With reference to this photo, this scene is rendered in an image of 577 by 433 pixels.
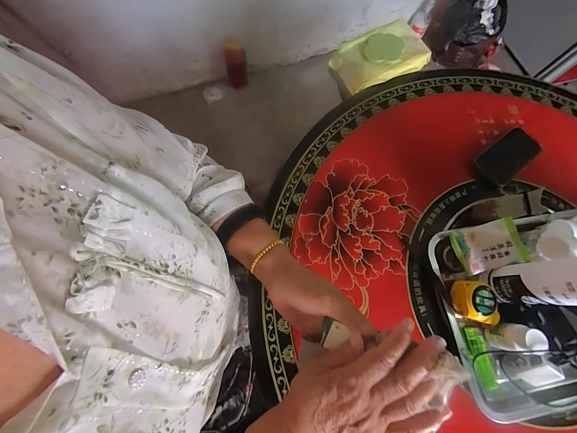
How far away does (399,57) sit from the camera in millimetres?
554

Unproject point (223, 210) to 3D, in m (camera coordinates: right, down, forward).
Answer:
(-0.081, -0.008, 0.324)

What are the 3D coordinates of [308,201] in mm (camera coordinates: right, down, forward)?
(38, -27, 486)

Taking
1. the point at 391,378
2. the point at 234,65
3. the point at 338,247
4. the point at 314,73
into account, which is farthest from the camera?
the point at 314,73

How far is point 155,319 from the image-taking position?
0.701 feet

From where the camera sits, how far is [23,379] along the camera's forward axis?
146mm

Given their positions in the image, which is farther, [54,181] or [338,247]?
[338,247]

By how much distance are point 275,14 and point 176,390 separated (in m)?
1.385

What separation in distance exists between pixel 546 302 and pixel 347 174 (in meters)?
0.342

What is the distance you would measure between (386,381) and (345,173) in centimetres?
36.0

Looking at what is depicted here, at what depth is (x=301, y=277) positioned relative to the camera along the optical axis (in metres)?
0.285

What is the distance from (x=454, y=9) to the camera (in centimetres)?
127.0

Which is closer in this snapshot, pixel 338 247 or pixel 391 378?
pixel 391 378

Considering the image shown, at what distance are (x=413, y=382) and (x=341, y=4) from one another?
1451 mm

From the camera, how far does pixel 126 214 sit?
19.1 centimetres

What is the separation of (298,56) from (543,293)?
1.364 metres

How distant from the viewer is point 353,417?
0.778 ft

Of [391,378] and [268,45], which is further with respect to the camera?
[268,45]

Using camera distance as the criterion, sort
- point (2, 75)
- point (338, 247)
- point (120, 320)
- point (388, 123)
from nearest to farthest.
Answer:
point (2, 75) → point (120, 320) → point (338, 247) → point (388, 123)

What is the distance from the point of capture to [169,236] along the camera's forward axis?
0.223 metres

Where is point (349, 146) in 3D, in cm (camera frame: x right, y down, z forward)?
(12.2, -14.0, 52.0)

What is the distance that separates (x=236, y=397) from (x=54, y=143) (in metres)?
0.531

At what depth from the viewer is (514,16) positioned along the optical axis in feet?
5.254
